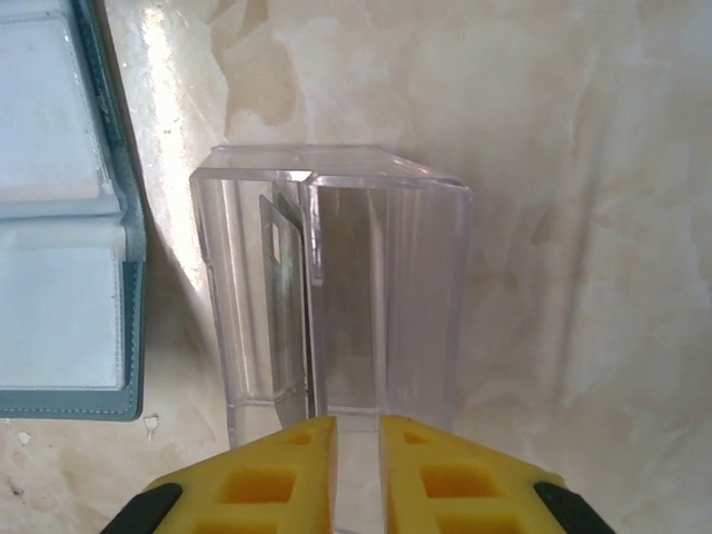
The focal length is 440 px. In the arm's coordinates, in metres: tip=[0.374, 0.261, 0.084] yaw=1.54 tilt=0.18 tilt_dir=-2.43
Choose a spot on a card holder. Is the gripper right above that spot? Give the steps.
Card holder: at (72, 234)
Spot straight below the gripper: (381, 304)
Offset right in the picture ≈ -0.111 m
Offset up in the picture ≈ 0.028 m
Picture right, in the arm's axes = (cos(yaw), sin(yaw)) = (cos(1.54), sin(1.54)) = (0.031, 1.000)
Picture up, in the arm's axes = (-sin(yaw), cos(yaw)) = (-1.000, 0.031)
Move = offset right × picture right + offset up × picture up = -0.111 × (0.031, 1.000) + 0.028 × (-1.000, 0.031) = (-0.031, -0.110) m
Goal = tip + move = (0.374, 0.261) + (-0.031, -0.110) = (0.343, 0.151) m
Distance to move = √((-0.031)² + (-0.110)²) = 0.114 m
Lined up (within 0.02 m)? 0.114 ≥ 0.02, so no
